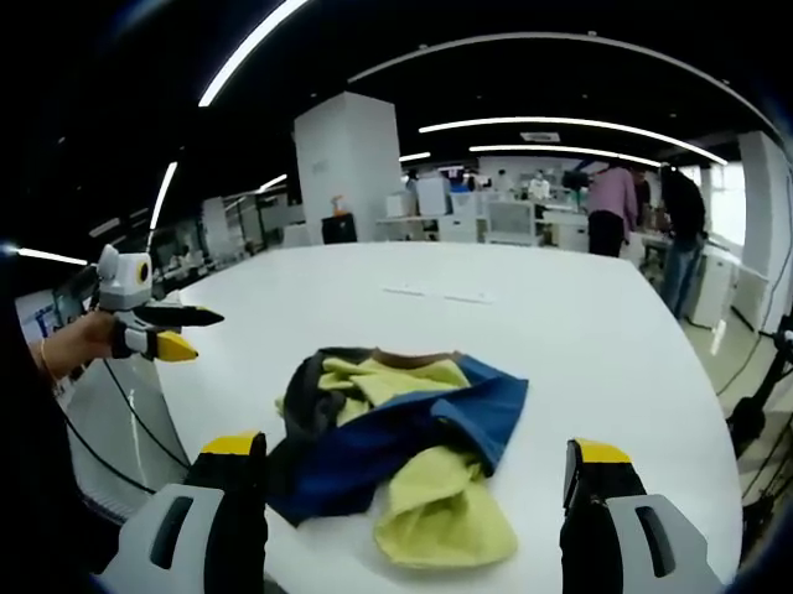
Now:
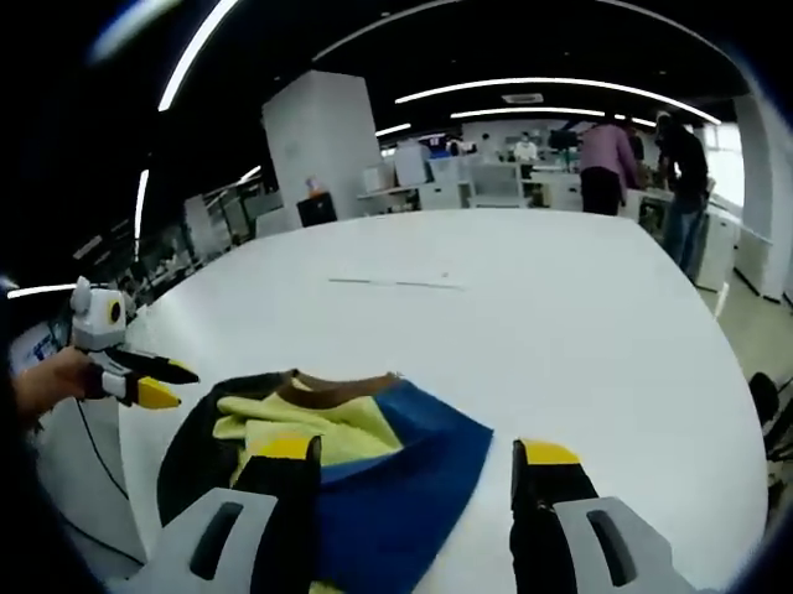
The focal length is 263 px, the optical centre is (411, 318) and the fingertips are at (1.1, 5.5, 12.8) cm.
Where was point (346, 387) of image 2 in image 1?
[427, 356]
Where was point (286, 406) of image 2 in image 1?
[380, 367]
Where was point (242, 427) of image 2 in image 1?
[345, 381]
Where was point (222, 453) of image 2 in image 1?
[330, 398]
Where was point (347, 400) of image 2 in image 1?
[432, 362]
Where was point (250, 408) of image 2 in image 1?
[353, 367]
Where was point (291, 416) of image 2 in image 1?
[389, 372]
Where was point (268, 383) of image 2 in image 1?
[358, 353]
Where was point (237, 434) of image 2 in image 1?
[341, 385]
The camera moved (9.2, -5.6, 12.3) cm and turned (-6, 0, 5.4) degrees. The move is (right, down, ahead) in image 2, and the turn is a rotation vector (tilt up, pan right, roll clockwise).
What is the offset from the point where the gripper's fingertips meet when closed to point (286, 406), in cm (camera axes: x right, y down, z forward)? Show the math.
Same point in image 1: (380, 367)
Lens distortion: too large to triangulate
Estimated depth ≈ 23.2 cm
Right of the camera ≈ -12.4 cm
Down from the camera ≈ 8.8 cm
From the fingertips = (right, down, depth) - fingertips = (-12.4, 8.8, 23.2) - (1.1, 5.5, 12.8) = (-13.5, 3.3, 10.4) cm
Is that point where the fingertips would close? no
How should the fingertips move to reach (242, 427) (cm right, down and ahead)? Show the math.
Same point in image 1: (345, 381)
Lens distortion: too large to triangulate
Estimated depth ≈ 20.6 cm
Right of the camera ≈ -16.8 cm
Down from the camera ≈ 10.9 cm
From the fingertips = (right, down, depth) - fingertips = (-16.8, 10.9, 20.6) - (1.1, 5.5, 12.8) = (-17.9, 5.4, 7.8) cm
Is that point where the fingertips would close? no
